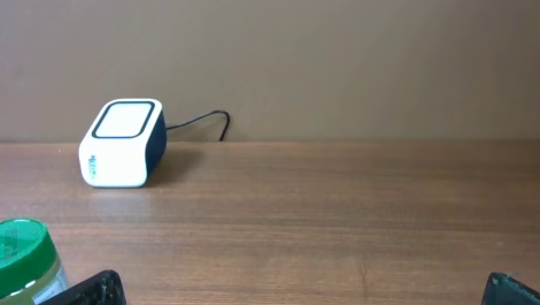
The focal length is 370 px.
Operator: Please compare the spot at pixel (399, 203) and the spot at pixel (177, 264) and say which is nearer to the camera.
Robot: The spot at pixel (177, 264).
Operator: How far is the spot at pixel (210, 27) from where the picture was taken (centimetres)?
Robot: 58.4 cm.
Operator: If you measured straight from the spot at pixel (399, 203) to the spot at pixel (200, 78) with a ruler, what would you get (centimetres)?
Robot: 36.9 cm.
